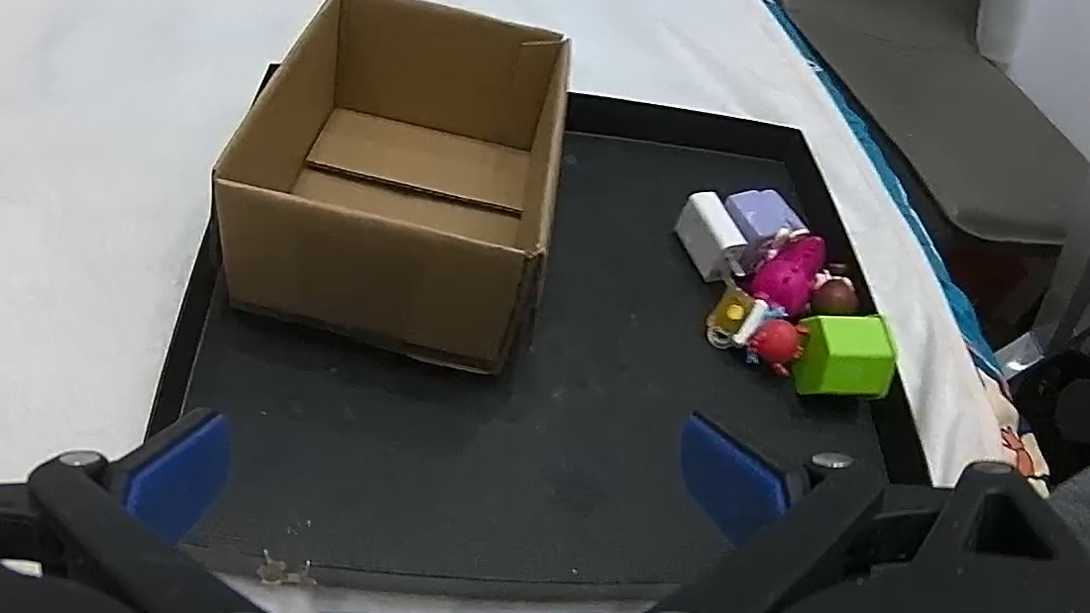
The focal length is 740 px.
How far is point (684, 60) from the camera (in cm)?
63.3
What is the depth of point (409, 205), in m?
0.454
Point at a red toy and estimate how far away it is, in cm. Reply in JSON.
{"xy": [774, 342], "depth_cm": 40.5}
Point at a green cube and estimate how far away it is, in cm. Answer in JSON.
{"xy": [848, 355], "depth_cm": 37.6}
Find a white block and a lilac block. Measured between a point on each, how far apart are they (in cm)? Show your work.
White block: pixel (705, 234), depth ~ 45.1 cm
Lilac block: pixel (763, 214), depth ~ 45.0 cm
Gap across the image ~ 4.3 cm
Depth gap = 45.1 - 45.0 = 0.1 cm
Total distance = sqrt(gap across the image**2 + depth gap**2) = sqrt(4.3**2 + 0.1**2) = 4.3 cm
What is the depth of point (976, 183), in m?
0.628
